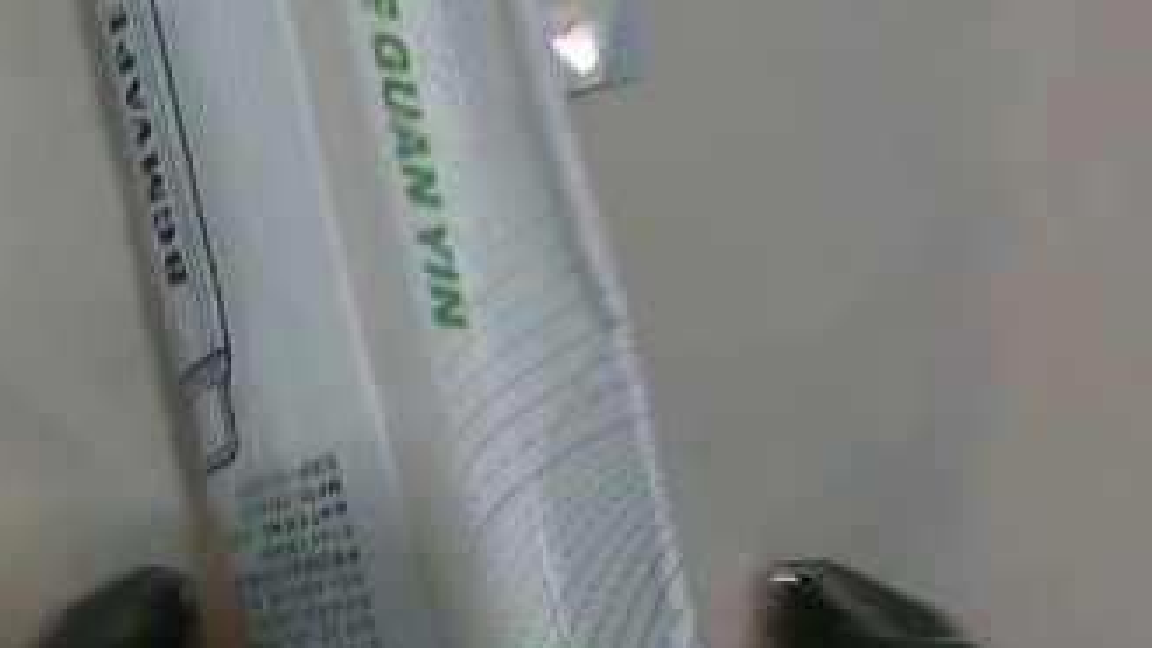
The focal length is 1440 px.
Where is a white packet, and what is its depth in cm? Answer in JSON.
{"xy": [386, 299], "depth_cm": 9.5}
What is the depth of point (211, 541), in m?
0.111
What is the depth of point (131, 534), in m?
0.111
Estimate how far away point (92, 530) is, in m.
0.110
